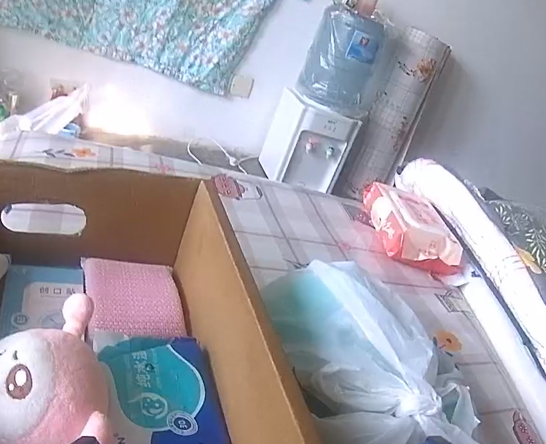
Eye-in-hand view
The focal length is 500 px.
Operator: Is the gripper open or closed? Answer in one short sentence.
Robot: The gripper looks open, with its dark tips far apart at the bottom edge.
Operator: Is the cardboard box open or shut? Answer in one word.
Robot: Open
Operator: How much distance separates the camera from the red wipes pack at x=412, y=227, in metres?
Robot: About 0.69 m.
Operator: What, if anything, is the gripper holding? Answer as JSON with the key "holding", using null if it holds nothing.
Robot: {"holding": null}
